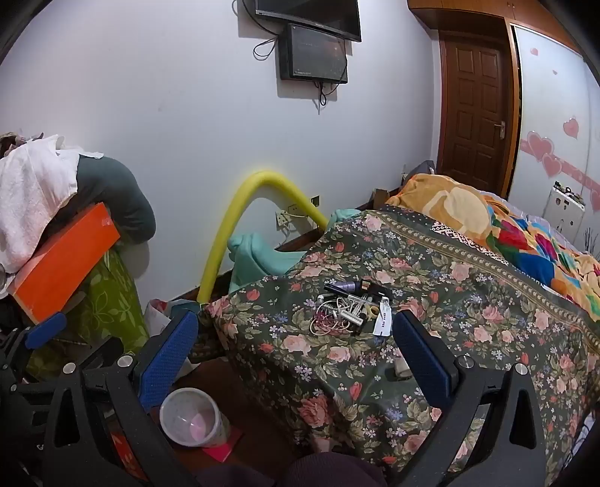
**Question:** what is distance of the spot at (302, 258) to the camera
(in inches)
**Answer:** ~23.0 in.

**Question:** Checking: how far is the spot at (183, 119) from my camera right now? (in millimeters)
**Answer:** ~713 mm.

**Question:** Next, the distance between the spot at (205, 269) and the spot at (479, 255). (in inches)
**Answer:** ~42.2 in.

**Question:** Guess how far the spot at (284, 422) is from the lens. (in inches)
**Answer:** ~12.8 in.

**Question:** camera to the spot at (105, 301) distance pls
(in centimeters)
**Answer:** ~37.0 cm.

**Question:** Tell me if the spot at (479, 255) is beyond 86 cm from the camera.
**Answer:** No.

